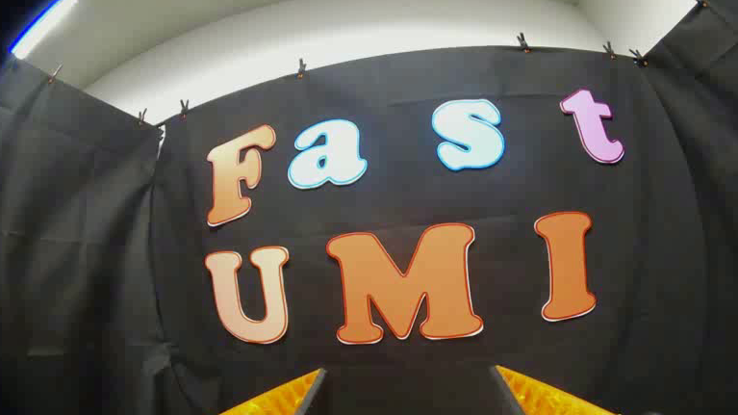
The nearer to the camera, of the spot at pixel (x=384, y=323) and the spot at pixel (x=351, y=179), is the spot at pixel (x=384, y=323).
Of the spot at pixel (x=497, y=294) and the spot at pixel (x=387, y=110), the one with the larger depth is the spot at pixel (x=387, y=110).
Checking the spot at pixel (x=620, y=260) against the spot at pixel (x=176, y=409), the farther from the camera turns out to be the spot at pixel (x=176, y=409).
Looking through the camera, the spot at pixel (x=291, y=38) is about 650 mm away.
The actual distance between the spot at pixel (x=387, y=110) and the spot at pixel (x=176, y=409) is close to 872 mm.
